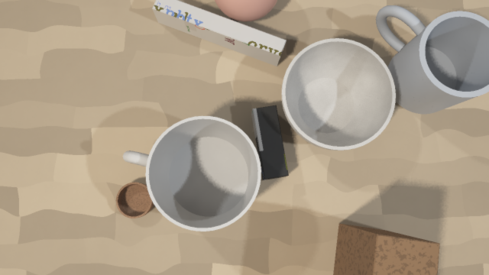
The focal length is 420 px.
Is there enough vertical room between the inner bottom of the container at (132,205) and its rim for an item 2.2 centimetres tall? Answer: no
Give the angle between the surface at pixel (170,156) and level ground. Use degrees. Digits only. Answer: 82
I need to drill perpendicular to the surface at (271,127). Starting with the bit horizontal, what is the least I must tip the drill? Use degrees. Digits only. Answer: 90
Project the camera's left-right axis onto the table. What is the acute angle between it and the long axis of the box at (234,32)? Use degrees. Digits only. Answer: 21
